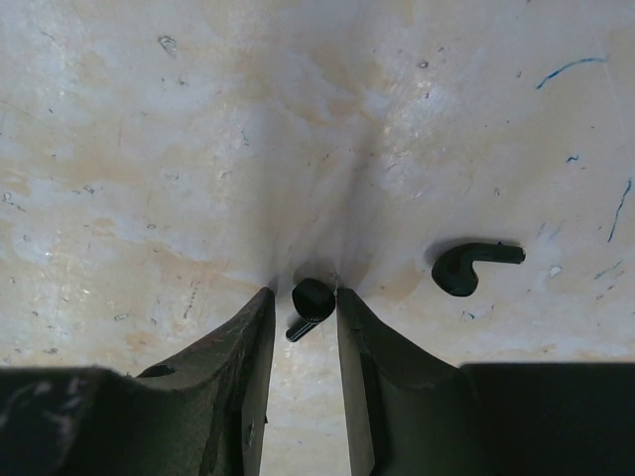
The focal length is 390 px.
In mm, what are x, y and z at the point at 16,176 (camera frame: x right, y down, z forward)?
(-96, -21, 123)

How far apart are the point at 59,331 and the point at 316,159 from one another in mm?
133

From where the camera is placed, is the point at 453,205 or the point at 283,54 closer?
the point at 283,54

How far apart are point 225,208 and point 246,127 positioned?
29 millimetres

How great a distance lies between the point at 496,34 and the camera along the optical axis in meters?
0.10

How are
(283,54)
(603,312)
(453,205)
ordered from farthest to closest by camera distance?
(603,312), (453,205), (283,54)

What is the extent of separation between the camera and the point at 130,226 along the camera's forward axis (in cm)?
13.3

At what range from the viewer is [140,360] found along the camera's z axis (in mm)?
173

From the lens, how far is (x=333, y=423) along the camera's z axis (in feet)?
0.66

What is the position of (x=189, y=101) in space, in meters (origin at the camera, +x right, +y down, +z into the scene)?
(-0.036, -0.040, 0.110)

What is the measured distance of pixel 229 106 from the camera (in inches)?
4.35

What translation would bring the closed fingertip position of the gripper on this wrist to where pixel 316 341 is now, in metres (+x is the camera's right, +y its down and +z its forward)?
(0.003, 0.022, 0.016)

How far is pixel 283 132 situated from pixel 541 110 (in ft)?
0.24

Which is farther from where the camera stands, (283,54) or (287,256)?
(287,256)

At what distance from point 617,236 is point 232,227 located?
0.439 ft

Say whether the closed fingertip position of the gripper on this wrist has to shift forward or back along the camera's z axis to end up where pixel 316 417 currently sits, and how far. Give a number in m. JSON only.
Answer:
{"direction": "forward", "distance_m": 0.048}

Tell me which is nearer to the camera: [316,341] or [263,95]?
[263,95]

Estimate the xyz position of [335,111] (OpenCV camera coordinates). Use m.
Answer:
(0.005, -0.037, 0.111)

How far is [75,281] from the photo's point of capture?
0.15 meters

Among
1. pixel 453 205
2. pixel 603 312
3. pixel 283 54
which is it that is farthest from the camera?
pixel 603 312

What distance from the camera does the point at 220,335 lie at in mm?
96

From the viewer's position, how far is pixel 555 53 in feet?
0.33

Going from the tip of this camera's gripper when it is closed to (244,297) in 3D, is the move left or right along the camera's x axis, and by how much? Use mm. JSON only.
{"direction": "left", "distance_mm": 25}

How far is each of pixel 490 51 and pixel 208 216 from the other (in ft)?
0.32

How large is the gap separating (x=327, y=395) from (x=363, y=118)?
132 mm

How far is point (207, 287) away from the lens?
0.487 ft

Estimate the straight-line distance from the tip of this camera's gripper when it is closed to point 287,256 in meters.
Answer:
0.02
